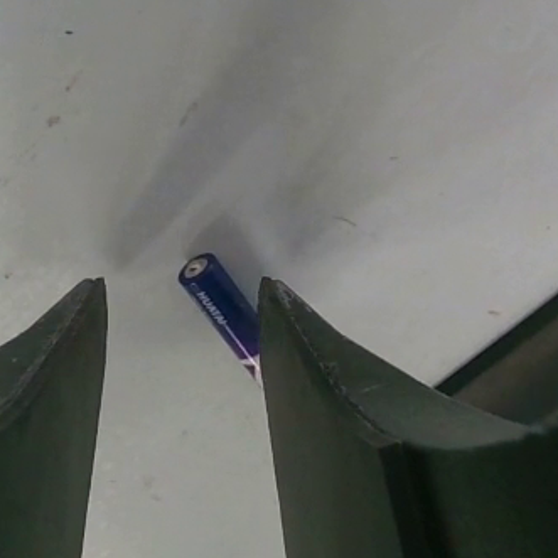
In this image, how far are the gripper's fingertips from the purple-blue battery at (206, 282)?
0.4in
